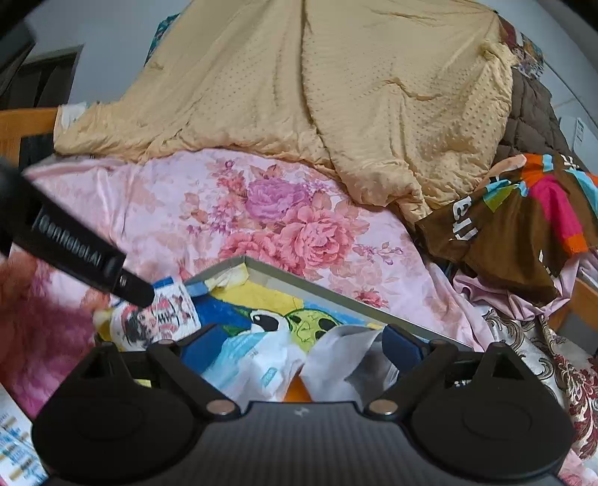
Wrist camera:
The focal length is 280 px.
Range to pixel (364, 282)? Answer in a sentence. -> It's 44.1 cm away.
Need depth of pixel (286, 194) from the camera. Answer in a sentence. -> It's roughly 54.3 cm from the lens.
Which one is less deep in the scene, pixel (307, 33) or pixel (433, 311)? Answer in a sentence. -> The nearer one is pixel (433, 311).
